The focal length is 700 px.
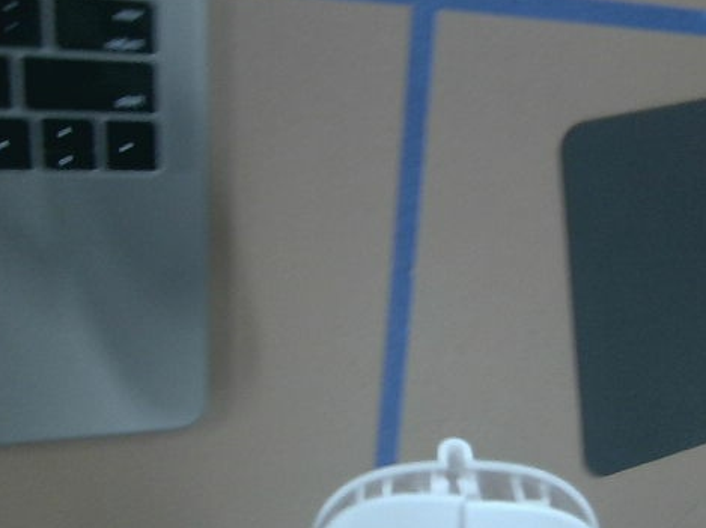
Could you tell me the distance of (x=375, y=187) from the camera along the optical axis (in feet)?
0.892

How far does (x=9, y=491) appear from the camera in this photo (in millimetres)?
265

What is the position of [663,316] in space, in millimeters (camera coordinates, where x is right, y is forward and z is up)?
(142, 312, -24)

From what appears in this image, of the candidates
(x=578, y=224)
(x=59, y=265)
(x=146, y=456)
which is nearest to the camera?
(x=59, y=265)

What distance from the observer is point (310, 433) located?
28.7 cm

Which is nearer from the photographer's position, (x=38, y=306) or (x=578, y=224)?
(x=38, y=306)

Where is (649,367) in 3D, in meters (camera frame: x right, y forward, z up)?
(0.138, 0.317, -0.048)

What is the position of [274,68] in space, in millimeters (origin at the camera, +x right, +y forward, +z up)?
(-28, 255, 70)

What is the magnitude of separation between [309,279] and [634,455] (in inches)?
7.14

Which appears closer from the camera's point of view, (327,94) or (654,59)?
(327,94)

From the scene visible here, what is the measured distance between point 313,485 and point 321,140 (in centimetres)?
14.2

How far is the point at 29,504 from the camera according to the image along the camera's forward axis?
0.877 feet

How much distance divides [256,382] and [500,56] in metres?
0.160

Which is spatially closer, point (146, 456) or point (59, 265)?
point (59, 265)

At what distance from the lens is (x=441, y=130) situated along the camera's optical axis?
273mm

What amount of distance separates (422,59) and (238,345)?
13.0 cm

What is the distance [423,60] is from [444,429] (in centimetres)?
15.3

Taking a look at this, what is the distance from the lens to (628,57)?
0.930ft

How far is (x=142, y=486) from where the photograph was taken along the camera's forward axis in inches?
10.86

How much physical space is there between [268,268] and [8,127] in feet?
0.322

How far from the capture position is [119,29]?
0.237 metres

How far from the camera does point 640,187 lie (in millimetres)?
296

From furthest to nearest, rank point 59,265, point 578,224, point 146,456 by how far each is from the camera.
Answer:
point 578,224 > point 146,456 > point 59,265
